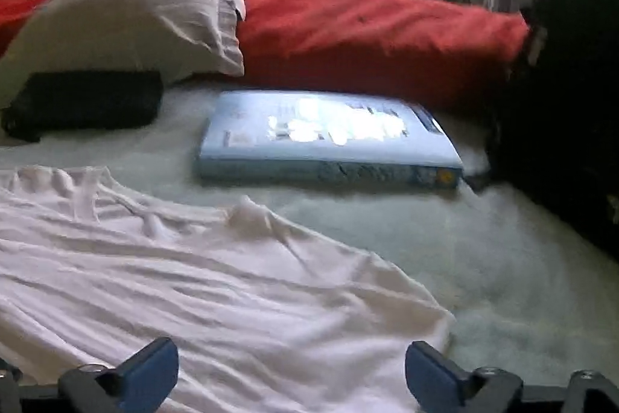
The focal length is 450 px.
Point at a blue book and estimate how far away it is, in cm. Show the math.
Position in the image: (263, 134)
Opposite edges: (205, 134), (451, 142)
Span in the image = sqrt((451 - 205)**2 + (142 - 134)**2) = 246 px
Real span ~ 25.7 cm
Distance = focal length * real span / span in the image = 450 * 25.7 / 246 = 47.0 cm
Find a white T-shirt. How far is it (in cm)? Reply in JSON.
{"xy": [293, 328], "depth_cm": 24.4}
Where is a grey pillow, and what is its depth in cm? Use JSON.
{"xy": [162, 9], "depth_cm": 54.1}
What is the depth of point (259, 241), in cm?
32.6
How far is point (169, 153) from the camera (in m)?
0.452
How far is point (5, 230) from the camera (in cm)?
30.7
